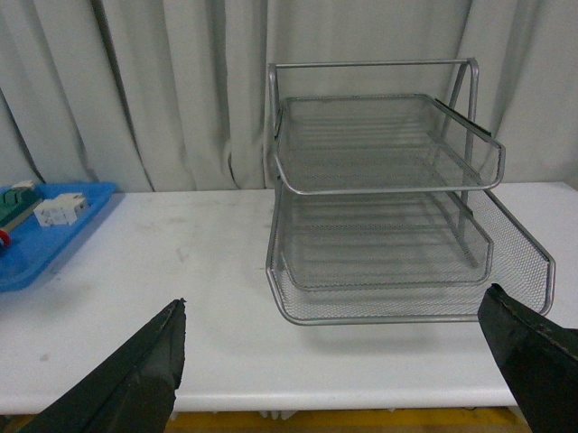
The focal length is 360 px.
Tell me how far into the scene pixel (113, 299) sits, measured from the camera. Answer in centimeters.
49.0 centimeters
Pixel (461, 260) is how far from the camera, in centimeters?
52.9 centimeters
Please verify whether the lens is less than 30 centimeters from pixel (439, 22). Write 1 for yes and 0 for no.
0
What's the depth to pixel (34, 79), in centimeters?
61.9 centimeters
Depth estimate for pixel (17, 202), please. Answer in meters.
0.665 meters
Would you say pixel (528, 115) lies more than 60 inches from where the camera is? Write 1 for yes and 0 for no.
0
